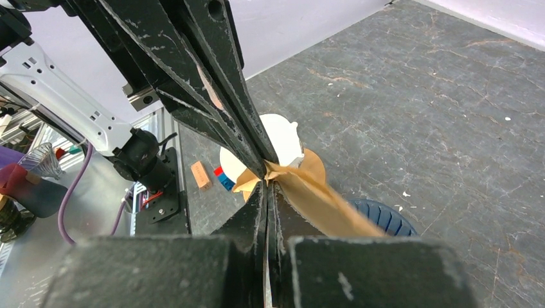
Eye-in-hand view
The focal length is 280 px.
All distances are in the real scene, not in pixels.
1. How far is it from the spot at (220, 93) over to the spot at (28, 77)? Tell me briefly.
~403mm
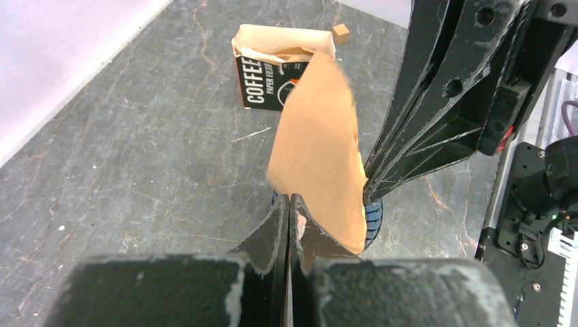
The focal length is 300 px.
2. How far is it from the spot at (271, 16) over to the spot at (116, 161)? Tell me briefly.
~410mm
